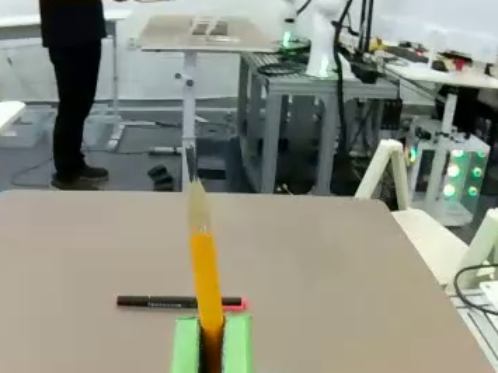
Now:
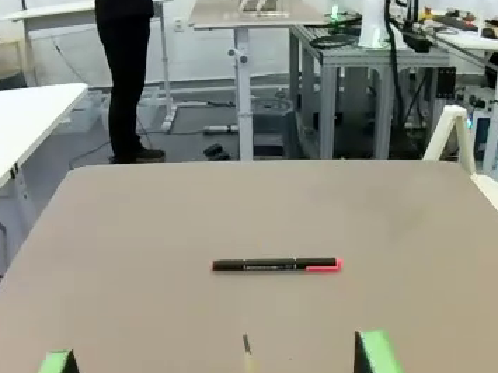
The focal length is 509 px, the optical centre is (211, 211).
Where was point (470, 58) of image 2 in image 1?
[419, 89]
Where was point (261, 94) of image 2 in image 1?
[209, 117]
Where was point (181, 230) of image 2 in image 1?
[93, 262]
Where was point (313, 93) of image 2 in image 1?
[259, 119]
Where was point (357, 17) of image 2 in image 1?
[307, 45]
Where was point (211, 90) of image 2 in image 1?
[160, 110]
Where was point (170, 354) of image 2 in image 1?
out of view
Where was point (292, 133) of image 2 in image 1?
[235, 158]
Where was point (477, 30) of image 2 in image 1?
[428, 62]
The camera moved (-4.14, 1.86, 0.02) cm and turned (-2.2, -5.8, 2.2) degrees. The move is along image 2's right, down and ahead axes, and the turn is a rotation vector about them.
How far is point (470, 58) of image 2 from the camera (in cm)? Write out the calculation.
Match in image 1: (419, 89)
Lens distortion: too large to triangulate
Estimated depth ≈ 234.0 cm
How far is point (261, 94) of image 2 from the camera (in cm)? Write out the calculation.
Match in image 1: (209, 117)
Lens distortion: small
Corrected for the turn = (209, 117) rotated by (2.2, 5.8, -2.2) degrees = (257, 95)
Disparity in x = 257 − 261 = -4 px, too small to triangulate
Estimated depth ≈ 379.7 cm
